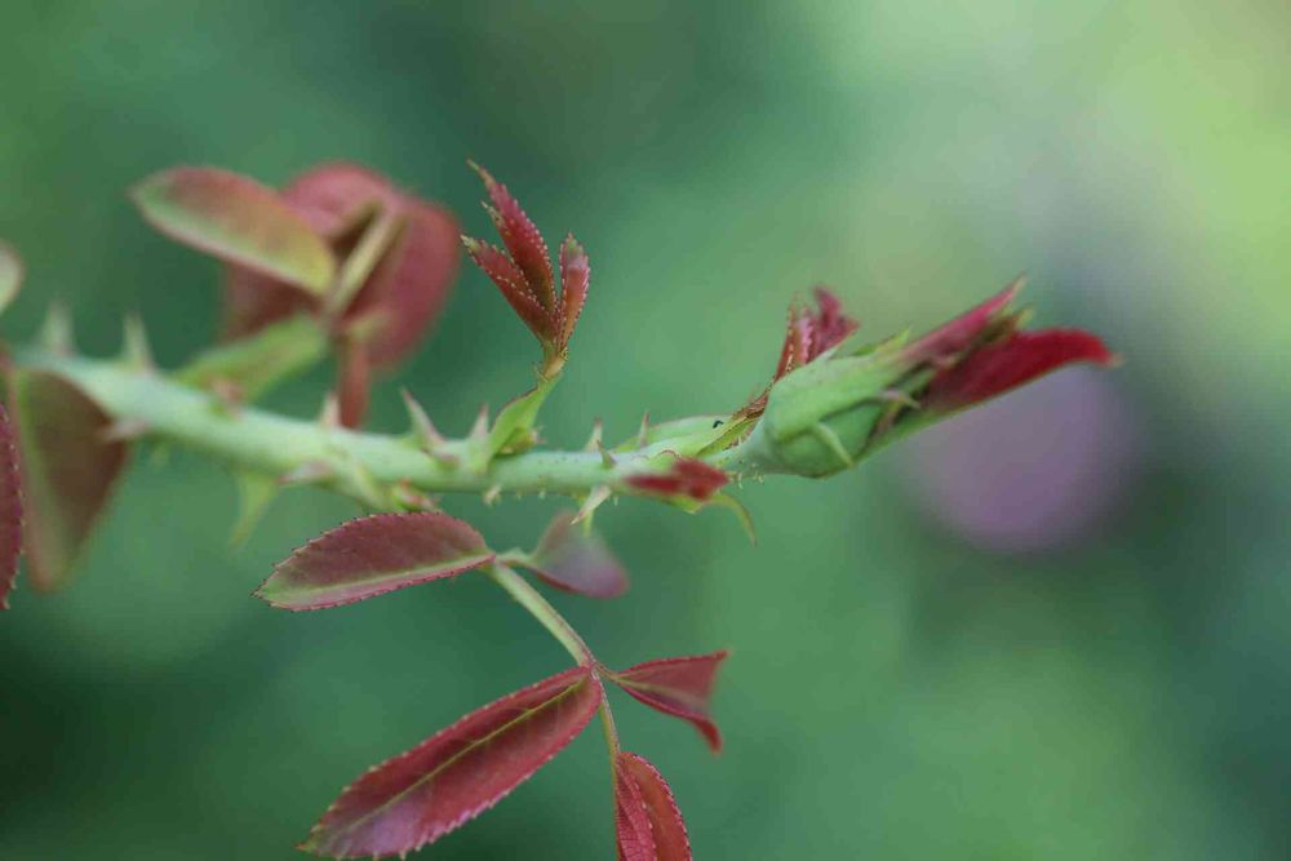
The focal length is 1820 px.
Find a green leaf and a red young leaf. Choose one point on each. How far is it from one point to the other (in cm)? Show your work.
Green leaf: at (236, 225), depth ~ 15.3 cm
Red young leaf: at (391, 276), depth ~ 16.8 cm
Offset in the image plane ~ 1.1 cm
Depth offset = 16.8 - 15.3 = 1.5 cm
Distance = sqrt(offset in the image plane**2 + depth offset**2) = sqrt(1.1**2 + 1.5**2) = 1.9 cm
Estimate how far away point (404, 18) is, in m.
0.231
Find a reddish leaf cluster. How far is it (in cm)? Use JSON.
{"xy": [318, 257], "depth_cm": 15.8}
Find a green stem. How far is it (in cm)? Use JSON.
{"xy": [328, 442], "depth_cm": 13.9}
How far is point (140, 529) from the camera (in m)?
0.207
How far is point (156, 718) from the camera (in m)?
0.199
